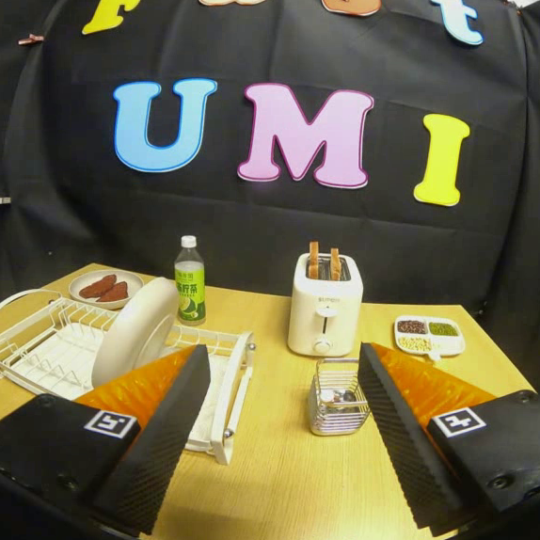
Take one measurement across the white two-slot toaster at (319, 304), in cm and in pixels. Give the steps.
Real span ≈ 11.4 cm
Edges: (292, 302), (359, 308)
Apparent span = sqrt((359 - 292)^2 + (308 - 302)^2) = 67 px
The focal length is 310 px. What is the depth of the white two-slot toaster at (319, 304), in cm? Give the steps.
Distance from the camera = focal length * real span / apparent span = 310 * 11.4 / 67 = 52.7 cm
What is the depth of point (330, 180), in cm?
81.9
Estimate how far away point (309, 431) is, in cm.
33.3
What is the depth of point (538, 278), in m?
0.736
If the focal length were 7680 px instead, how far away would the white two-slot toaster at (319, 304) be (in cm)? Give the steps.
Distance from the camera = focal length * real span / apparent span = 7680 * 11.4 / 67 = 1306.7 cm
